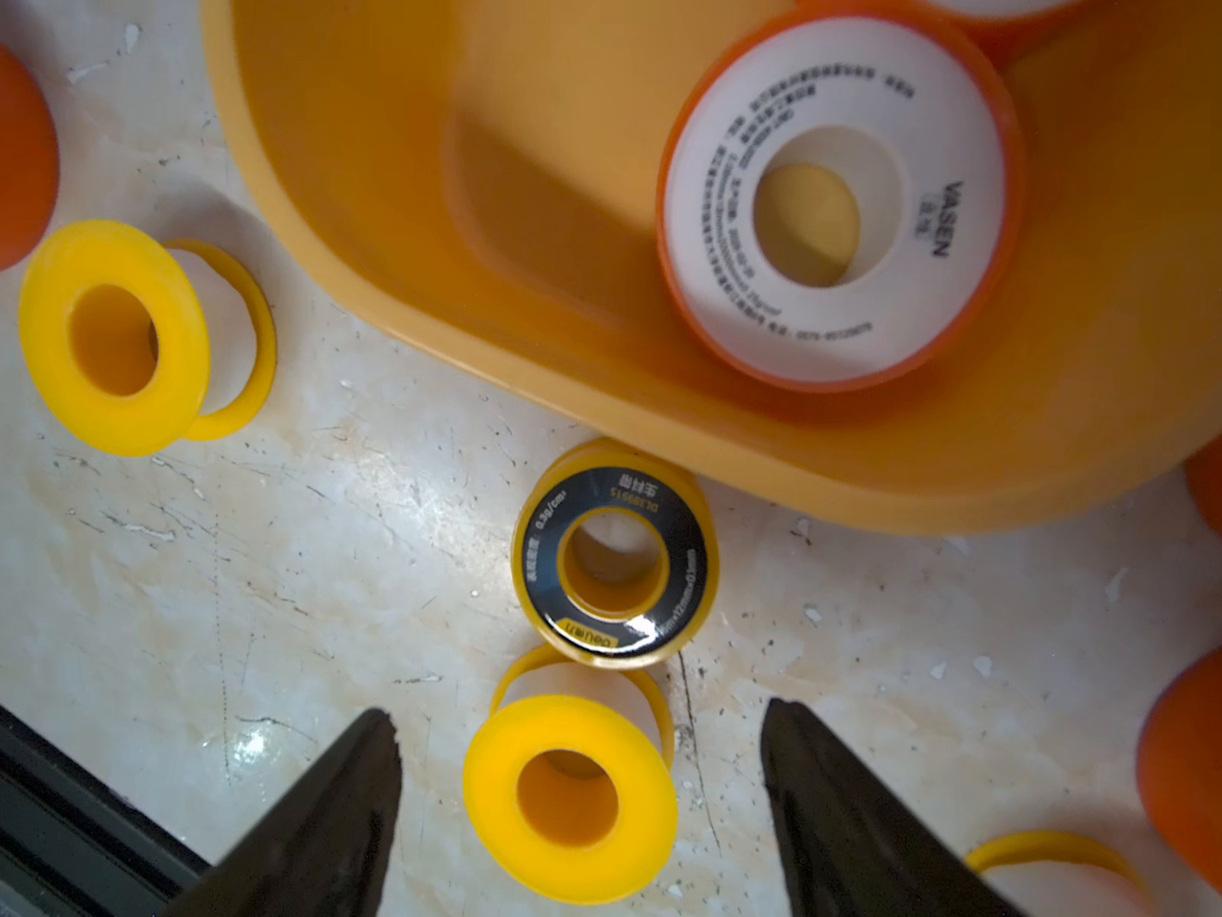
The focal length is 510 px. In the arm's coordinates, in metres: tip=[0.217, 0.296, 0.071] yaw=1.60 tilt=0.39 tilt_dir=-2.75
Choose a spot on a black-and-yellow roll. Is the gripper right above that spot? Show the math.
Black-and-yellow roll: at (612, 622)
Spot straight below the gripper: (608, 630)
Error right in the picture ≈ 0.001 m
Error up in the picture ≈ 0.002 m
Picture right, in the arm's axes = (cos(yaw), sin(yaw)) = (cos(1.60), sin(1.60)) = (-0.029, 1.000)
Picture up, in the arm's axes = (-sin(yaw), cos(yaw)) = (-1.000, -0.029)
Move = error right × picture right + error up × picture up = 0.001 × (-0.029, 1.000) + 0.002 × (-1.000, -0.029) = (-0.002, 0.001) m
Target = tip + move = (0.217, 0.296) + (-0.002, 0.001) = (0.215, 0.297) m
Length of the move = √((-0.002)² + 0.001²) = 0.002 m
Lined up (within 0.02 m)? 0.002 < 0.02, so yes
